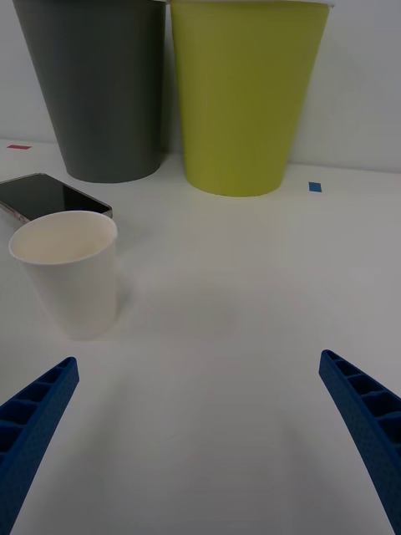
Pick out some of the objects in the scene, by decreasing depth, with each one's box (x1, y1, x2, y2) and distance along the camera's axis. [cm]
1. dark gray bin: [13, 0, 165, 182], 39.9 cm
2. black smartphone: [0, 173, 113, 223], 37.6 cm
3. yellow-green bin: [171, 0, 329, 196], 37.2 cm
4. white paper cup: [9, 211, 118, 339], 27.2 cm

